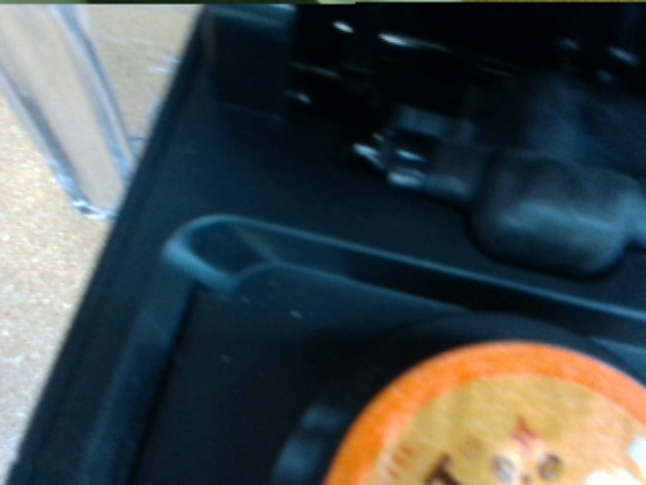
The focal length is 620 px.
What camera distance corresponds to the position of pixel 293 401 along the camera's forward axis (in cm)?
8.7

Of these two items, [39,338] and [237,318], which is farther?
[39,338]

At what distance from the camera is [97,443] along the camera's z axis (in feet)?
0.243

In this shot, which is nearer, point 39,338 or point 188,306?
point 188,306

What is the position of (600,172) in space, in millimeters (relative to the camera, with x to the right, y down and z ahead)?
(38, -10, 88)

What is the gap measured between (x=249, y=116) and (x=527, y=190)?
42 millimetres

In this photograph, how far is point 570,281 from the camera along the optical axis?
89mm

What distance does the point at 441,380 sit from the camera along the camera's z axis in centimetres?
7.3

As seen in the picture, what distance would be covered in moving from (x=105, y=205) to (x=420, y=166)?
0.146m

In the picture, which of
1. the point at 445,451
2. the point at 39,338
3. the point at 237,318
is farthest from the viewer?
the point at 39,338

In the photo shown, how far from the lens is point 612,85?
0.092 m

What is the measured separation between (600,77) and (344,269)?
0.155ft

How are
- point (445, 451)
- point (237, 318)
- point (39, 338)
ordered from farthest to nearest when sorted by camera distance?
point (39, 338), point (237, 318), point (445, 451)

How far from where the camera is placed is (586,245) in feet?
0.288

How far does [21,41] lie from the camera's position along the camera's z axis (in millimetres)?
135

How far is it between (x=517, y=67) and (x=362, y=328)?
0.152 feet

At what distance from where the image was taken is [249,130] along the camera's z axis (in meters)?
0.092

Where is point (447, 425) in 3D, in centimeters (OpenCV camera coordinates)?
(1.3, 2.1, 7.0)

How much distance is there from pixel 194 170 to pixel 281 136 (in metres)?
0.014

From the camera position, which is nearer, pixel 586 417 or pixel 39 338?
pixel 586 417

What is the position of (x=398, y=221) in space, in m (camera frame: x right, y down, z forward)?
(0.010, -0.003, 0.089)

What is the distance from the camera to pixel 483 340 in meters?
0.084

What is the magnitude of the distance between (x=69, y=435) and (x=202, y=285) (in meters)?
0.026
